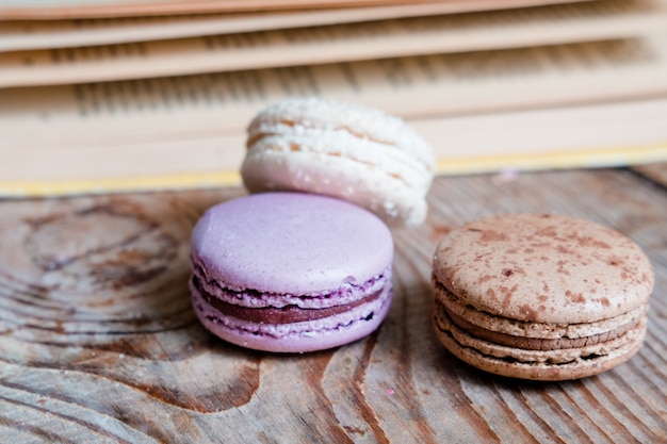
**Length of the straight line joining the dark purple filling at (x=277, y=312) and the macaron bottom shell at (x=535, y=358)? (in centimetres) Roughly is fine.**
about 6 cm

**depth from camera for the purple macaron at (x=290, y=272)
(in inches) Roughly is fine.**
about 11 in

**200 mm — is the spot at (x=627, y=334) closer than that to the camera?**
no

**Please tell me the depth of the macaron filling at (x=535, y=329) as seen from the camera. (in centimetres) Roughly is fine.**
about 28 cm

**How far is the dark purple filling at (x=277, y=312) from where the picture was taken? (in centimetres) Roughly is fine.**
about 29 cm

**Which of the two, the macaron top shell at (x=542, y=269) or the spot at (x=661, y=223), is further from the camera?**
the spot at (x=661, y=223)

